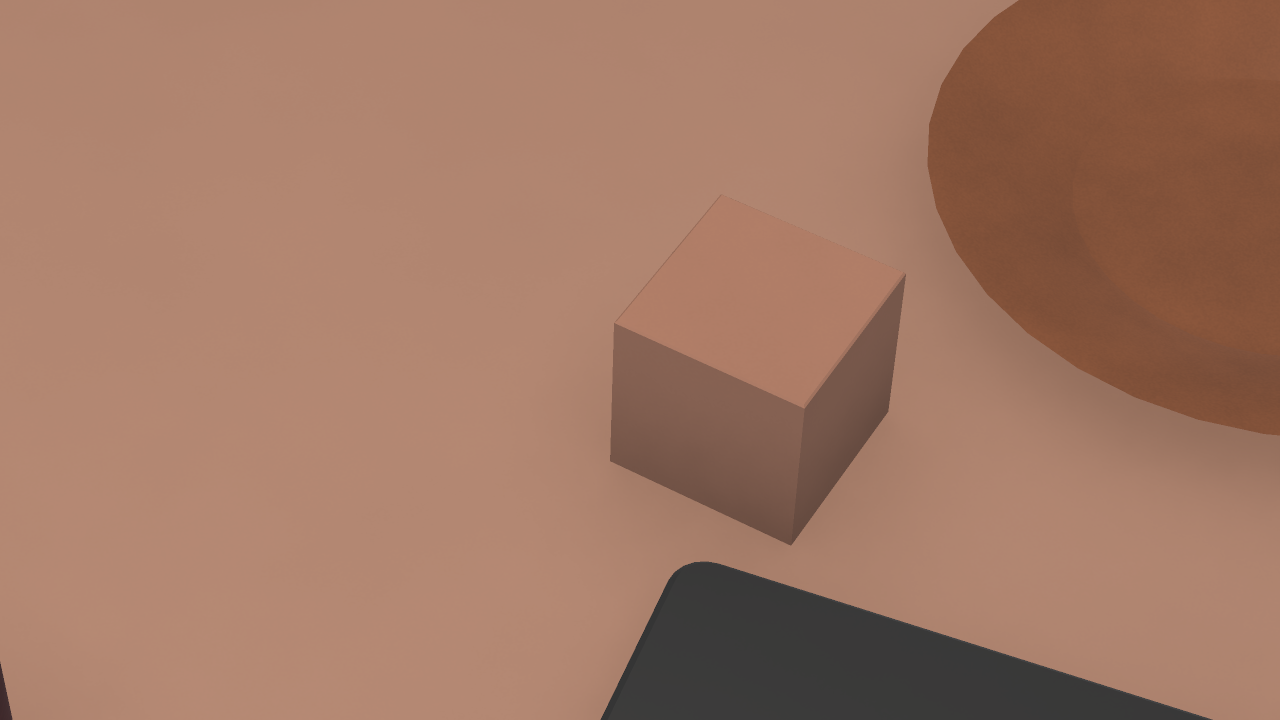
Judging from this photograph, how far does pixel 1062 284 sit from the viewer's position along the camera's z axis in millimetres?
779

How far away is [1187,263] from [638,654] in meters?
0.198

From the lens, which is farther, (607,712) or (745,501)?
(745,501)

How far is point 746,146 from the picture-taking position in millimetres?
826

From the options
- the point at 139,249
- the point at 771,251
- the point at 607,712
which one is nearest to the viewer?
the point at 607,712

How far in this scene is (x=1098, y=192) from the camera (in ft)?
2.664

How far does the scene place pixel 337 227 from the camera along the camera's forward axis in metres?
0.802

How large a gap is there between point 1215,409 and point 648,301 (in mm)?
143

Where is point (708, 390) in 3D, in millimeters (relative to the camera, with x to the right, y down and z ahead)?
(16, 7, 710)

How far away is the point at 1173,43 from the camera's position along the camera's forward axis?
0.846 metres

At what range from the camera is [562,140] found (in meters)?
0.826

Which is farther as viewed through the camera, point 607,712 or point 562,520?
point 562,520

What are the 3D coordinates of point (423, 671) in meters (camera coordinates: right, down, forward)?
(-0.050, 0.072, 0.704)

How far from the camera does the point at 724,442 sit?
2.360ft

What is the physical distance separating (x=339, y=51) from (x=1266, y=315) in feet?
0.866

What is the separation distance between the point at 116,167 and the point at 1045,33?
0.256 m

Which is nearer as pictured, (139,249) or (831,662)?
(831,662)

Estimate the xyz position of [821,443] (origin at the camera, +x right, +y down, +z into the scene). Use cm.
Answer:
(4.3, 2.0, 71.9)

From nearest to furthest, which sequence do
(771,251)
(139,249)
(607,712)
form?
(607,712) < (771,251) < (139,249)

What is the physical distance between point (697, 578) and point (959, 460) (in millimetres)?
82

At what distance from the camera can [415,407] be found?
0.760 metres

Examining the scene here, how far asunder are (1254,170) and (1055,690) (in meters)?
0.194

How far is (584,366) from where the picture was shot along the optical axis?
30.33 inches
